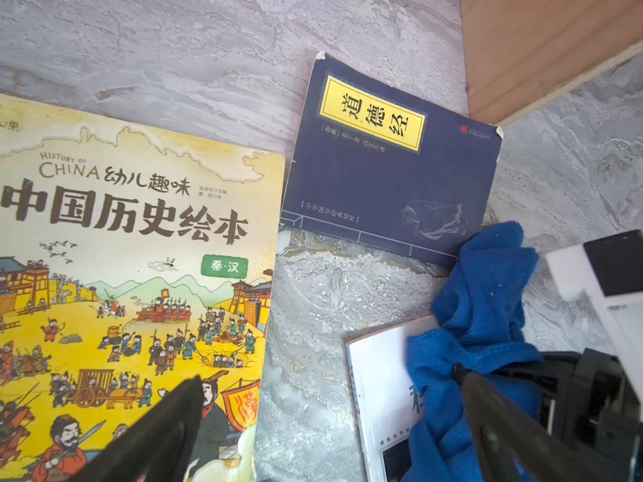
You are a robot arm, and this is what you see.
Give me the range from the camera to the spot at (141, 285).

18.3 centimetres.

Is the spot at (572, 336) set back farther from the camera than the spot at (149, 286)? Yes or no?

Yes.

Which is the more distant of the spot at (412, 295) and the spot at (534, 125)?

The spot at (534, 125).

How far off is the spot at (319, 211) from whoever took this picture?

21.5 centimetres.

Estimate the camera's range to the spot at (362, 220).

22.3 centimetres.

